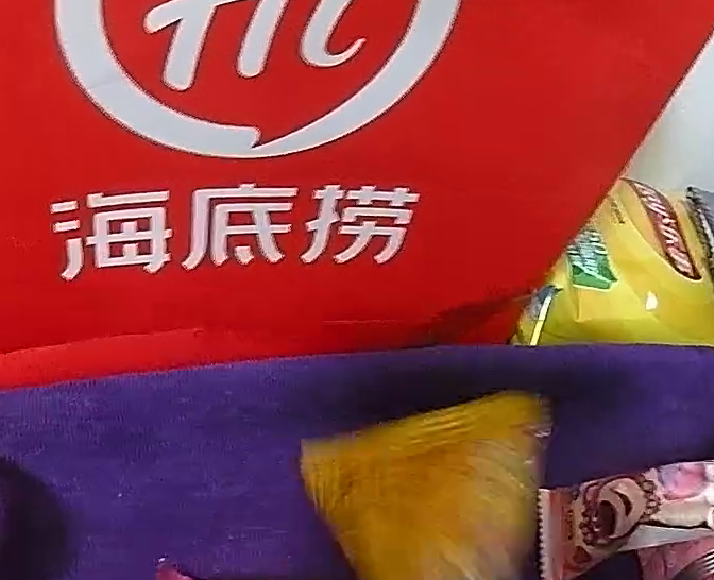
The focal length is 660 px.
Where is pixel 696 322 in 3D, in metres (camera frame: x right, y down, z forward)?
(0.162, 0.007, 0.287)

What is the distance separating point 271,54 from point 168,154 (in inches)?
1.32

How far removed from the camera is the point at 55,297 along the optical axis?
16.8cm

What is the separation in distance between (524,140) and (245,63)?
0.076 metres

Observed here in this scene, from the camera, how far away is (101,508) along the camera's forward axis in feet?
0.624

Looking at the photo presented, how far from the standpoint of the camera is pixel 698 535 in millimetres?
181

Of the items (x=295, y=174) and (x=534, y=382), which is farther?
(x=534, y=382)

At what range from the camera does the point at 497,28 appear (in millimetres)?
144

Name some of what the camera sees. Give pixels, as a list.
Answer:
- blurry yellow snack [429, 525]

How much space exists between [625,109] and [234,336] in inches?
5.19

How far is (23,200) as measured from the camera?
0.143 meters

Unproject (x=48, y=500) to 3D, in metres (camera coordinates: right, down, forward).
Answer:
(-0.100, 0.061, 0.185)

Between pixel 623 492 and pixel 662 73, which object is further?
pixel 623 492

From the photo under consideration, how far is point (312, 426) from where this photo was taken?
8.50 inches

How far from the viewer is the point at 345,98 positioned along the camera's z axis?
0.151m

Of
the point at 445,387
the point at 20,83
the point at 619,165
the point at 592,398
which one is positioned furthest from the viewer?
the point at 592,398

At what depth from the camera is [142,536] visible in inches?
7.37

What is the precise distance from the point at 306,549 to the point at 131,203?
0.392ft
